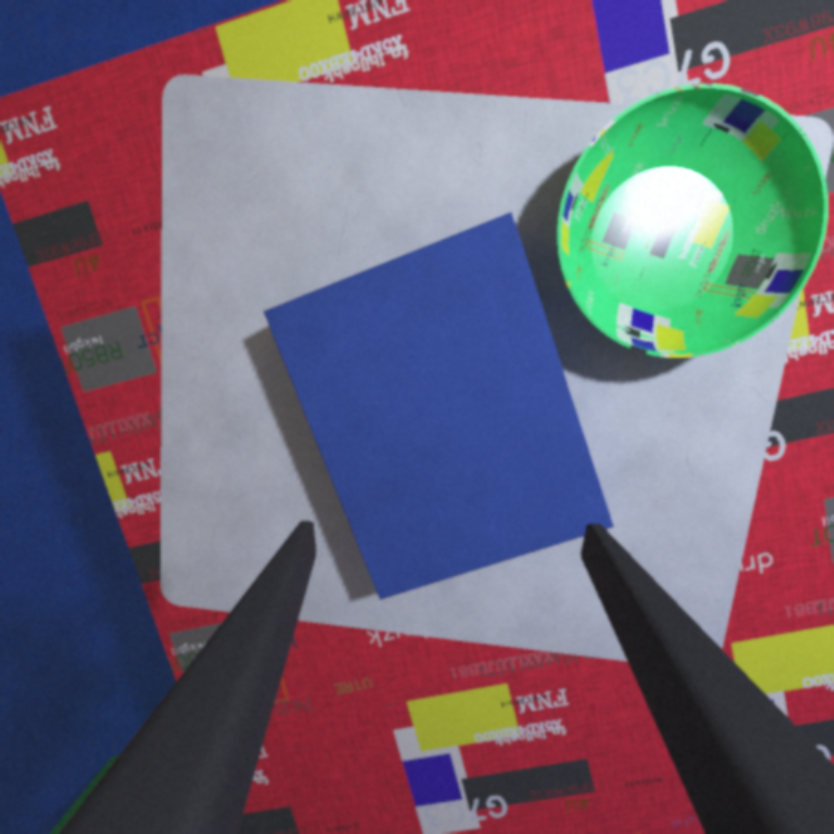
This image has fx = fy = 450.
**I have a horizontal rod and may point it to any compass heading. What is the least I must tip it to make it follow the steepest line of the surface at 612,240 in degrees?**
0

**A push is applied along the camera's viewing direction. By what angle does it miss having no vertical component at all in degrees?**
81

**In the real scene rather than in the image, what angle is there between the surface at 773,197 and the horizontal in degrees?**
45

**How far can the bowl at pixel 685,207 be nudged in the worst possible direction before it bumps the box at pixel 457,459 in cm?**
1.9

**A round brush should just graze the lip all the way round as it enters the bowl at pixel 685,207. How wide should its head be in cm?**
16.3

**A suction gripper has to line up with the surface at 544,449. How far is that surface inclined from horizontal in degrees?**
0

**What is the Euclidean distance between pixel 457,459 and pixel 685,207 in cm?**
24.4

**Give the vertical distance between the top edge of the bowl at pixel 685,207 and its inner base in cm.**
3.9

